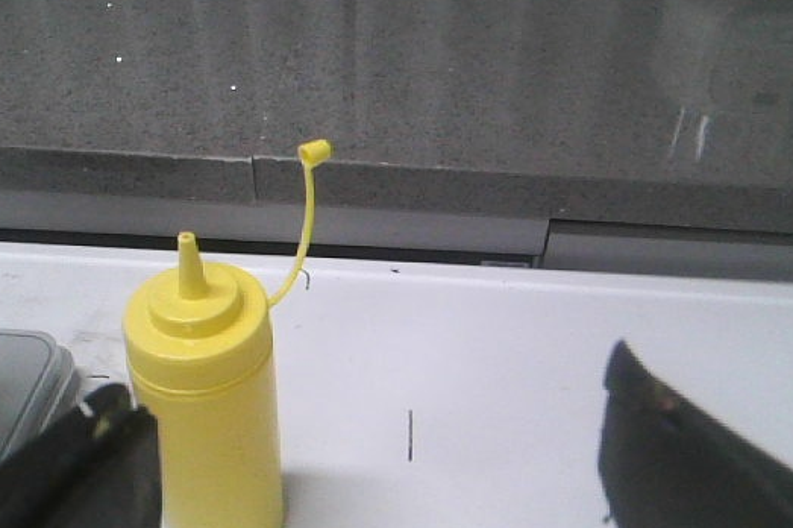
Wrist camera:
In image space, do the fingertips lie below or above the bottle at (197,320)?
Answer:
Below
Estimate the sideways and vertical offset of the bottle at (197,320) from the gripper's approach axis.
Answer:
Left: 6.8 cm, down: 6.7 cm
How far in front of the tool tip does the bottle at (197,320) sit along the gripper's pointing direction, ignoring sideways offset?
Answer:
~16.5 cm
